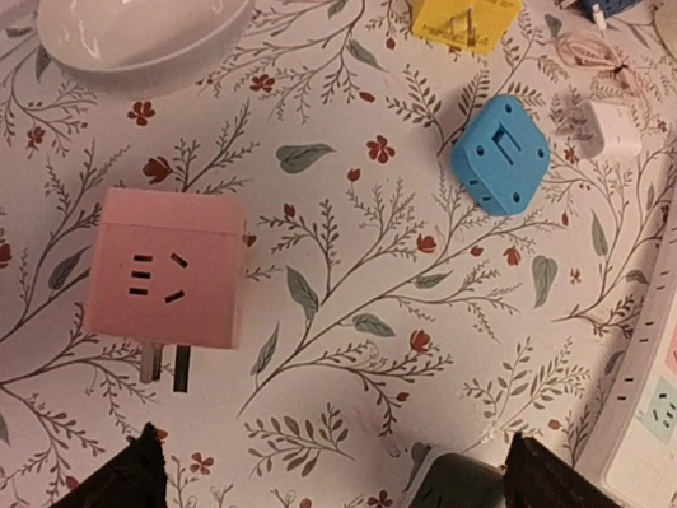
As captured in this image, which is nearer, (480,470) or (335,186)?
(480,470)

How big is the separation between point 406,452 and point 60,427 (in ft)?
0.593

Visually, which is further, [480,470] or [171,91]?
[171,91]

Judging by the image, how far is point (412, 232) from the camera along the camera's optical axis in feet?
0.776

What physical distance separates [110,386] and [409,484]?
6.34 inches

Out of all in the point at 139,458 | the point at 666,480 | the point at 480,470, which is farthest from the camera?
the point at 666,480

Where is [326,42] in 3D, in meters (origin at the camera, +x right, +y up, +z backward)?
(-0.008, 0.136, -0.258)

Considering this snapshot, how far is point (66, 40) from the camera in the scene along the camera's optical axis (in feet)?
0.575

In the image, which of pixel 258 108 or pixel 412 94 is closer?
pixel 258 108

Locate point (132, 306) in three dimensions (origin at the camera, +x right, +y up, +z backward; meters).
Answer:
(-0.076, -0.019, -0.147)

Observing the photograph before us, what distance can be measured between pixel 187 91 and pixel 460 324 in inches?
8.11

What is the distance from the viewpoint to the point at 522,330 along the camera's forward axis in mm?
234

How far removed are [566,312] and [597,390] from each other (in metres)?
0.056

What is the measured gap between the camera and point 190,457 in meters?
0.190

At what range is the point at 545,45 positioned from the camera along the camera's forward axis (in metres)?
0.296

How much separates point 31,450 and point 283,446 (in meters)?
0.137

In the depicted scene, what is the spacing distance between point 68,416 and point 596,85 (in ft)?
1.411

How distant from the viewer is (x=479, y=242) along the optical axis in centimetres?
24.2

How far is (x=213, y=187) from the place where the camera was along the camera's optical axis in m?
0.224

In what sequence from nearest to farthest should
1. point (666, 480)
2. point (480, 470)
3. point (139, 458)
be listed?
1. point (139, 458)
2. point (480, 470)
3. point (666, 480)

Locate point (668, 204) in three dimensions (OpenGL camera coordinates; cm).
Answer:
(26.9, 3.9, -28.2)

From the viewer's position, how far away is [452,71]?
0.270m

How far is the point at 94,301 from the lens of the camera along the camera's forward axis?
14.5cm
